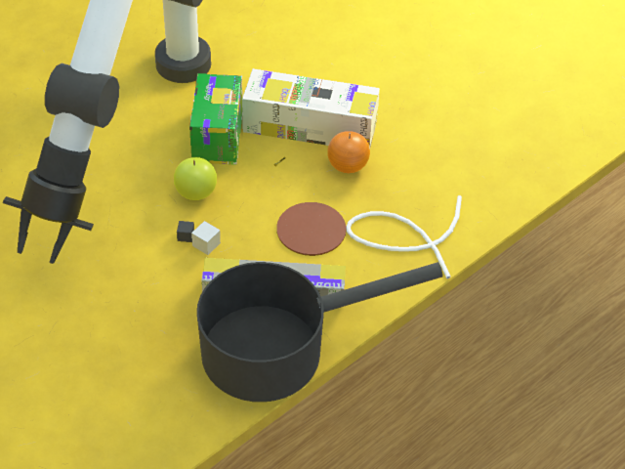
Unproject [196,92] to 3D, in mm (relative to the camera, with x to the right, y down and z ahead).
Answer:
(-180, -221, 2156)

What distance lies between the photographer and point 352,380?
9.764 feet

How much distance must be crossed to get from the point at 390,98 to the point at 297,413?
895 mm

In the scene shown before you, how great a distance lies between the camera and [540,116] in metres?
2.250

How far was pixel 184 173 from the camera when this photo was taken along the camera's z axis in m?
2.073

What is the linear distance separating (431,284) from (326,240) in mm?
170

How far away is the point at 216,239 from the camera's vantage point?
2.040m

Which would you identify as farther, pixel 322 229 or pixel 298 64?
pixel 298 64

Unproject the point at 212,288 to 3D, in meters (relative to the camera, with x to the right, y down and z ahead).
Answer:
(-0.137, 0.074, 1.895)

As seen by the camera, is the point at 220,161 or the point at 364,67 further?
the point at 364,67

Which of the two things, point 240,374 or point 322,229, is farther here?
point 322,229

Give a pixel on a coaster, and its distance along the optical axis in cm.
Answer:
(311, 229), 207.4 cm

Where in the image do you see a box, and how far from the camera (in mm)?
(217, 118), 2118 mm

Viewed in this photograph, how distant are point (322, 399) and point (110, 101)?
124.5 centimetres

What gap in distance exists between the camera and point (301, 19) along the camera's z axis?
2.398 meters

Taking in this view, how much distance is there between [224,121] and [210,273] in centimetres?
27.0

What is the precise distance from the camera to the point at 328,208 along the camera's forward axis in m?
2.102

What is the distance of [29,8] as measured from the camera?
2.402 m

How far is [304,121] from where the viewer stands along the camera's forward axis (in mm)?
2167
